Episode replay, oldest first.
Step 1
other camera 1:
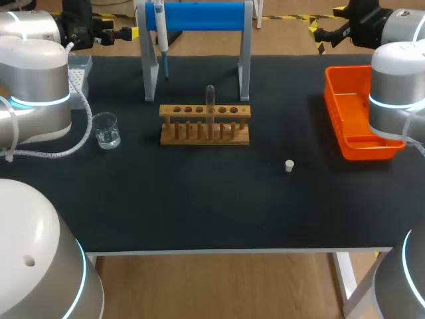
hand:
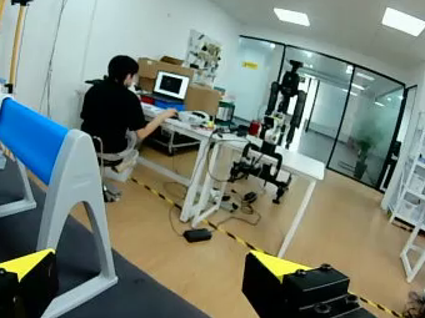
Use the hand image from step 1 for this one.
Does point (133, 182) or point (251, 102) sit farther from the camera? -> Point (251, 102) lies farther out.
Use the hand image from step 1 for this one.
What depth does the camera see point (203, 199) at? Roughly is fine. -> Roughly 1.9 m.
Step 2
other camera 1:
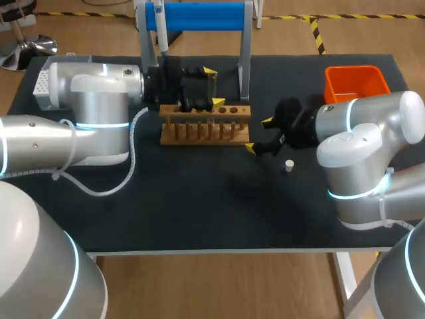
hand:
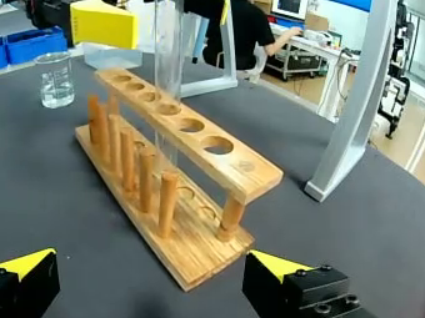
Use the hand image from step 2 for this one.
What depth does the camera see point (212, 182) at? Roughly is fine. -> 0.3 m.
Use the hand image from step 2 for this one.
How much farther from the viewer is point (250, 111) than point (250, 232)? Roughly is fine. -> Estimated 0.2 m.
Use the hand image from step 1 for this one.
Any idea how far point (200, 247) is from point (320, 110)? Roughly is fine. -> Somewhere around 4.4 m.
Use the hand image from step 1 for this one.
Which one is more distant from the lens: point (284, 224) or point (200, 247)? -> Point (284, 224) is more distant.
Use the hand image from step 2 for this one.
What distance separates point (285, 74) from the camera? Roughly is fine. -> It's roughly 3.2 m from the lens.
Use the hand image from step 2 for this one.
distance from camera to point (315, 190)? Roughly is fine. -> 0.3 m, roughly.
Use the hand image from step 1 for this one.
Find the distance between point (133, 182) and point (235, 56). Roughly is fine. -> I get 4.4 m.
